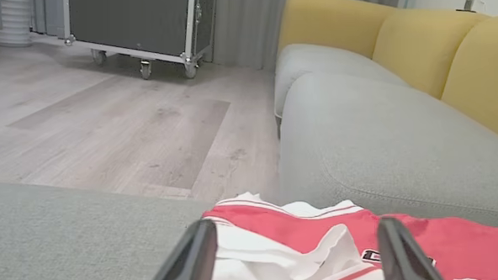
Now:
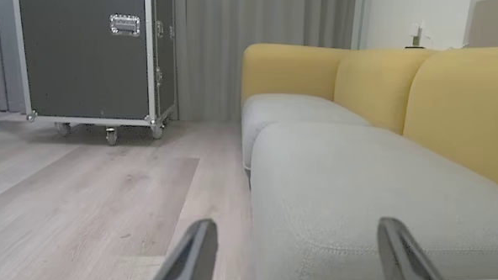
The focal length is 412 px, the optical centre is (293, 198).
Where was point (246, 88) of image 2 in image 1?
[285, 37]
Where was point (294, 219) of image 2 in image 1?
[327, 160]
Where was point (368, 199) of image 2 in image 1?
[400, 154]
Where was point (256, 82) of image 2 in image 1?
[295, 32]
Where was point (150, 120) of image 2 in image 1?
[185, 58]
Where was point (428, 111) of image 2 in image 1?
[471, 77]
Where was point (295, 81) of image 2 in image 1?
[336, 34]
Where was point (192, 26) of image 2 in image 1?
out of view
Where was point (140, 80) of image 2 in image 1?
[180, 15]
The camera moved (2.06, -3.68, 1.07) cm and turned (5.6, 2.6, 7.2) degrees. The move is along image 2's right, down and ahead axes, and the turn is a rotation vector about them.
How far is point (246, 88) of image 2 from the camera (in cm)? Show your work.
Same point in image 1: (285, 37)
Lens distortion: small
With the camera's turn undone = (285, 37) rotated by (-5.6, -2.6, -7.2) degrees = (250, 85)
Disparity in x = 250 - 246 = 4 px, too small to triangulate
Depth by eye ≈ 281.1 cm
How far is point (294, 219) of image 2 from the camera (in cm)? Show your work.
Same point in image 1: (327, 160)
Lens distortion: small
With the camera's turn undone = (327, 160) rotated by (-5.6, -2.6, -7.2) degrees = (306, 198)
Disparity in y = 198 - 219 = -21 px
Pixels from centre = 198 - 198 = 0 px
Depth = (focal length × move down - pixels from centre × move ahead) / disparity = (412 × (-3.68) - 0 × 1.07) / (-21) = (-1516.16 - 0) / (-21) = -1516.16 / (-21) = 72.2 cm
